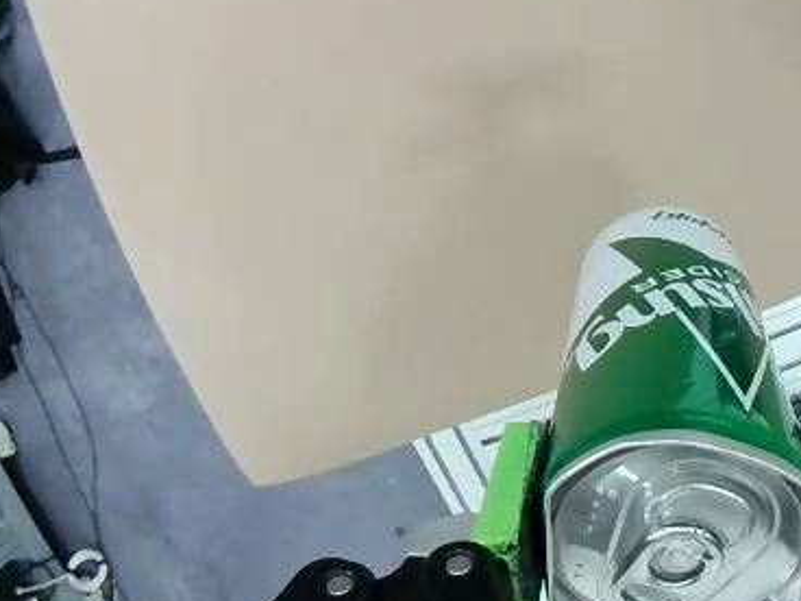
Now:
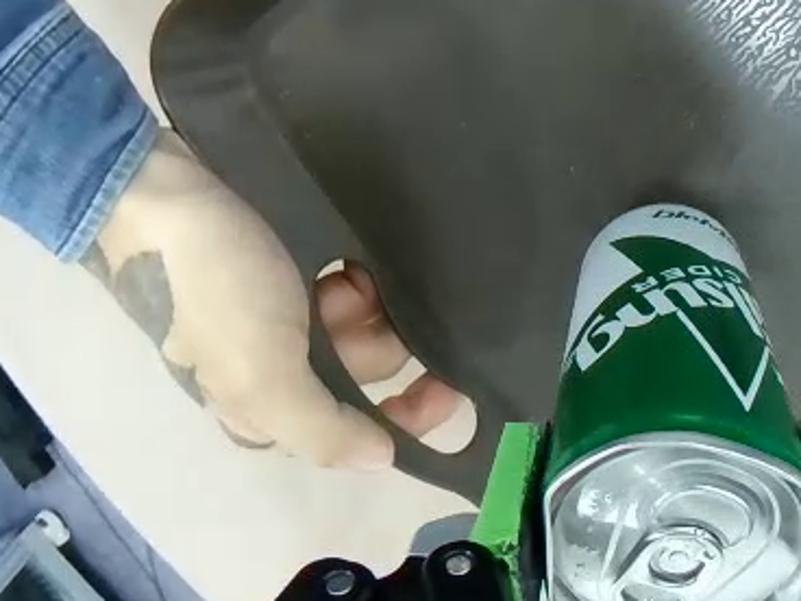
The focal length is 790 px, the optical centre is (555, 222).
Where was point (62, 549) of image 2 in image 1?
[4, 462]
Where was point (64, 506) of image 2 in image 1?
[16, 417]
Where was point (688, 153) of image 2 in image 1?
out of view
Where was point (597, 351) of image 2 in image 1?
on the gripper
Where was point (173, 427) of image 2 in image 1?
[209, 80]
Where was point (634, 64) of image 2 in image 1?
out of view
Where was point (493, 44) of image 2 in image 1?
out of view
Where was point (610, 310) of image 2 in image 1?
on the gripper
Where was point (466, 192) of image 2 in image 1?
out of view
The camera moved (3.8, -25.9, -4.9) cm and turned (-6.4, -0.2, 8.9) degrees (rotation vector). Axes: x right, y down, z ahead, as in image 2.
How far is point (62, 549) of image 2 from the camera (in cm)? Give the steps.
Match in image 1: (4, 462)
Lens distortion: too large to triangulate
Estimated depth ≈ 183.3 cm
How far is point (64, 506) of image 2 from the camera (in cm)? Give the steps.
Match in image 1: (16, 417)
Lens distortion: too large to triangulate
Estimated depth ≈ 178.9 cm
